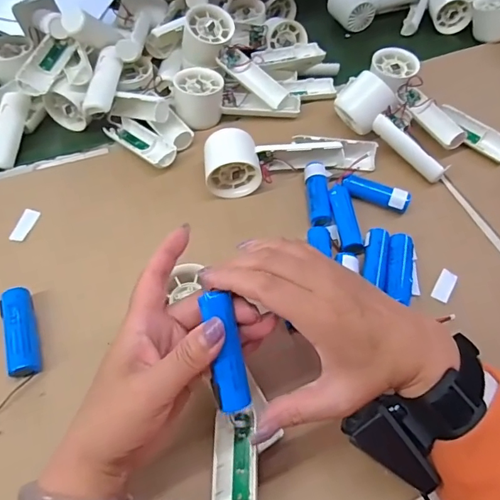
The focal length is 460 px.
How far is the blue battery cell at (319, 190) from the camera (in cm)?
48.9
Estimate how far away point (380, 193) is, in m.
0.48
